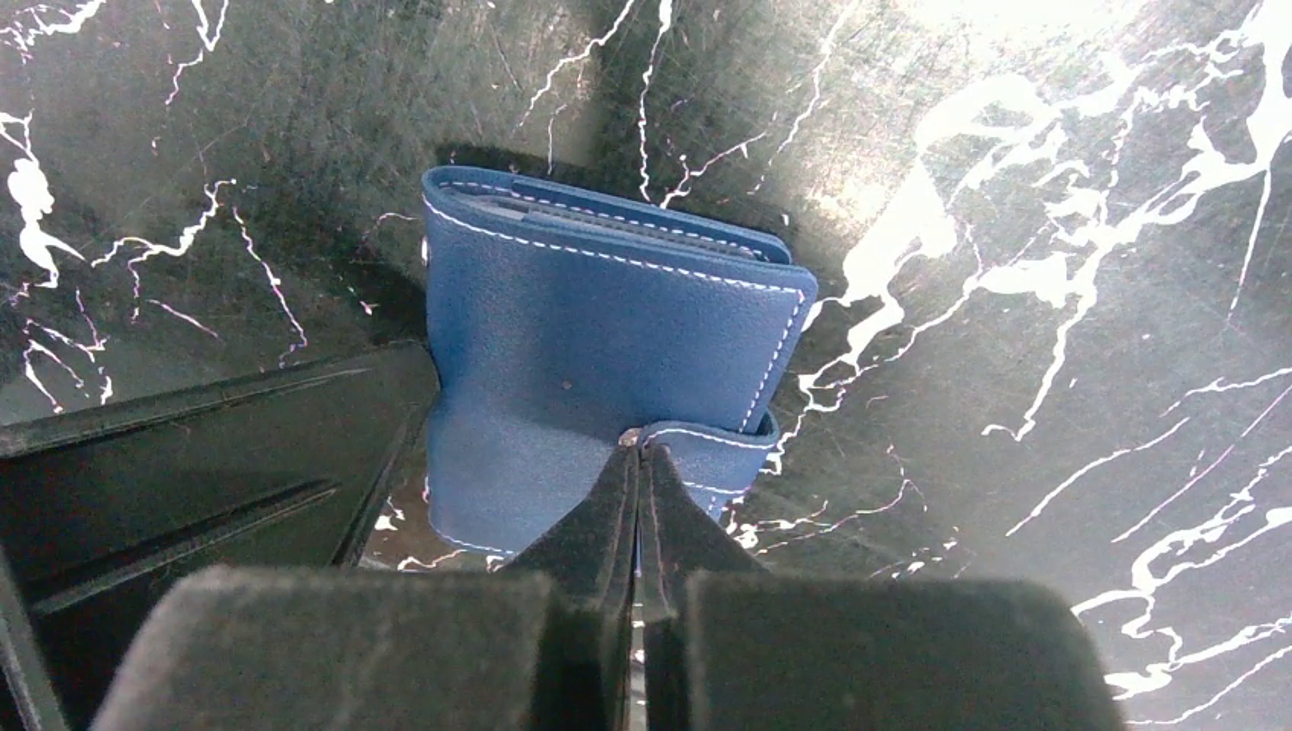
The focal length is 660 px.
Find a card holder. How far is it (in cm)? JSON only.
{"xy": [616, 308], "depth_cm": 13.0}
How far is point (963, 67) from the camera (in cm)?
11.3
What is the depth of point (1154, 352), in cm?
14.6
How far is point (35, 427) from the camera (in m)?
0.088
